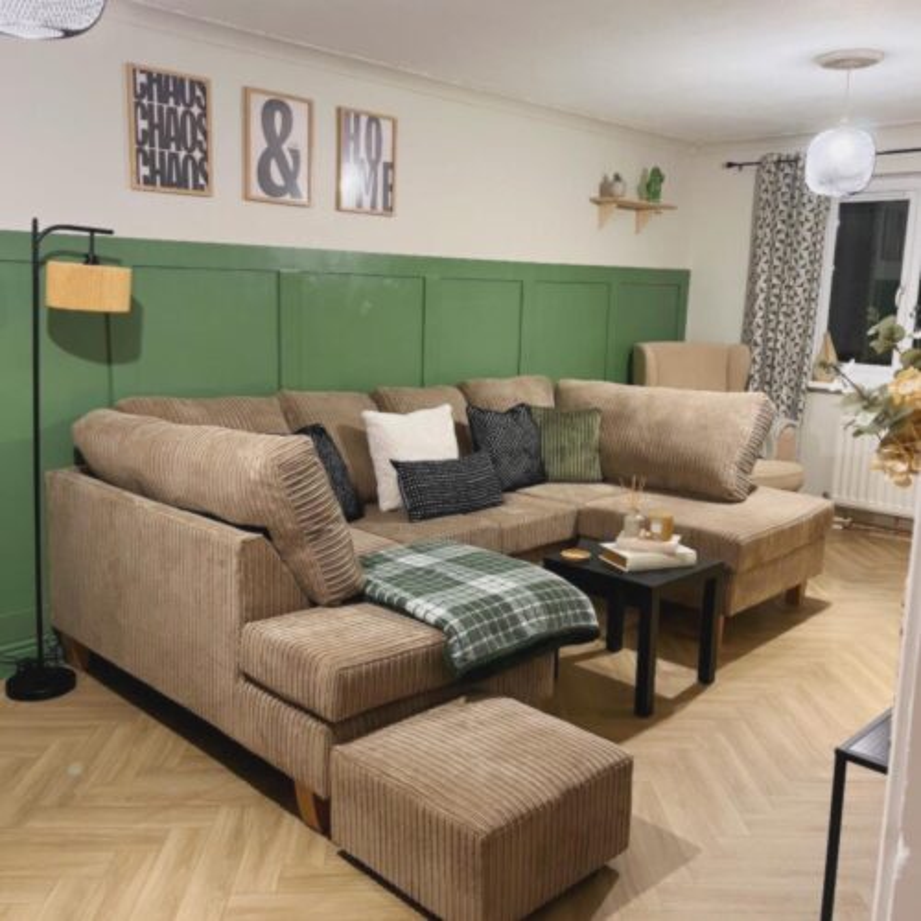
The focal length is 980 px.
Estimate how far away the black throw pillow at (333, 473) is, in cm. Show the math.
Edge pixels: (306, 425), (361, 517)
True size ≈ 41.3 cm
Size in pixels = sqrt((361 - 306)^2 + (517 - 425)^2) = 107 px
Distance = focal length * true size / size in pixels = 980 * 41.3 / 107 = 378.3 cm
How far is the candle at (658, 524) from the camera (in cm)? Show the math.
Edge pixels: (645, 526), (674, 526)
True size ≈ 10.2 cm
Size in pixels = 674 - 645 = 29 px
Distance = focal length * true size / size in pixels = 980 * 10.2 / 29 = 344.7 cm
